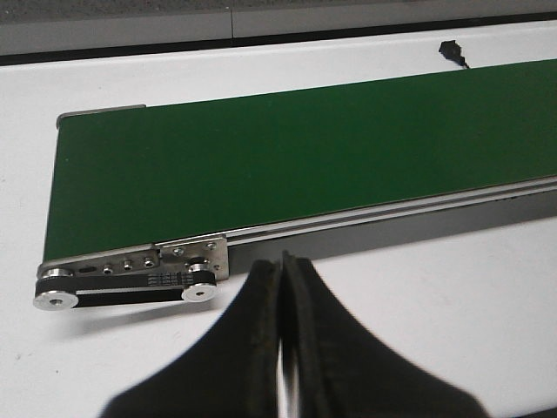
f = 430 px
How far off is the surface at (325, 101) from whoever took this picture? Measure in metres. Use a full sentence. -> In camera coordinates, the surface at (325, 101) has a depth of 0.417 meters.
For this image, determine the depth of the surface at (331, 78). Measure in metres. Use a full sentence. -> The distance between the camera and the surface at (331, 78) comes out to 0.548 meters.
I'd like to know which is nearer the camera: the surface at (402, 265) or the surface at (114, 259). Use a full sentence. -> In the depth comparison of the surface at (402, 265) and the surface at (114, 259), the closer one is the surface at (114, 259).
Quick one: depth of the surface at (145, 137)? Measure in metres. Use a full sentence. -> In camera coordinates, the surface at (145, 137) has a depth of 0.380 meters.
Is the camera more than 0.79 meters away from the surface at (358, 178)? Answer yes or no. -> No
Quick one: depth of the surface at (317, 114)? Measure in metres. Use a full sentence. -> In camera coordinates, the surface at (317, 114) has a depth of 0.406 meters.
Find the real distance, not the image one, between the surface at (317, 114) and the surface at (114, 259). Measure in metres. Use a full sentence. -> The surface at (317, 114) and the surface at (114, 259) sit about 0.220 meters from each other.
